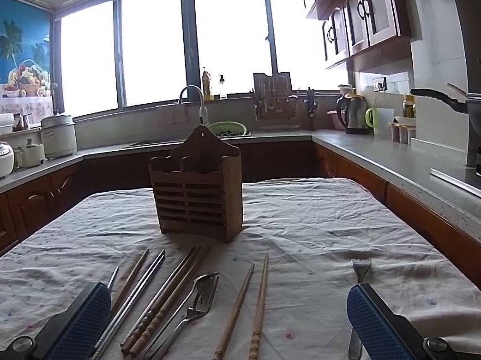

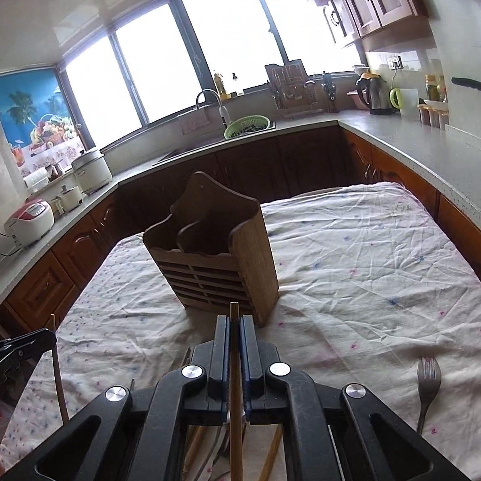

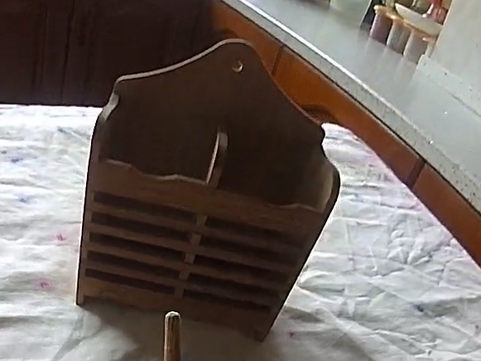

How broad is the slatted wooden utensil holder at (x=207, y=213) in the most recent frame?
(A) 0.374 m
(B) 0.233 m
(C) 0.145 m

(C) 0.145 m

